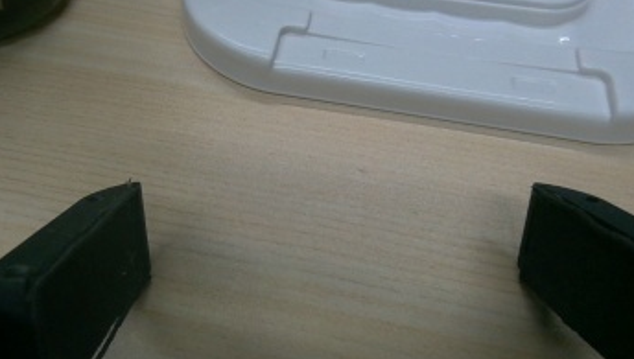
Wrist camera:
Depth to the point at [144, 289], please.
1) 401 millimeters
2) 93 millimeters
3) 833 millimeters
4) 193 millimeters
2
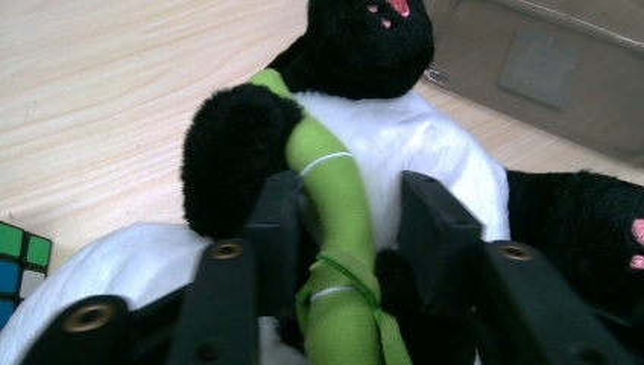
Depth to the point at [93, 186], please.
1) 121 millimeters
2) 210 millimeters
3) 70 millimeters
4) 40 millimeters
2
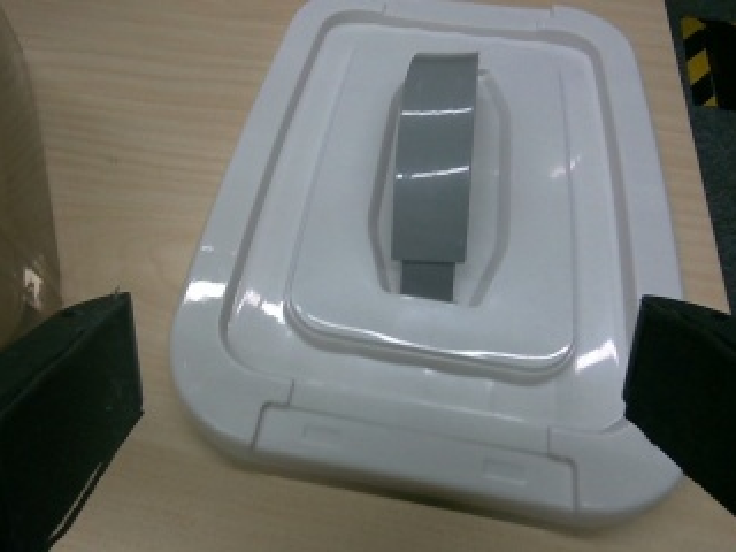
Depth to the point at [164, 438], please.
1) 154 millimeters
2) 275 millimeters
1
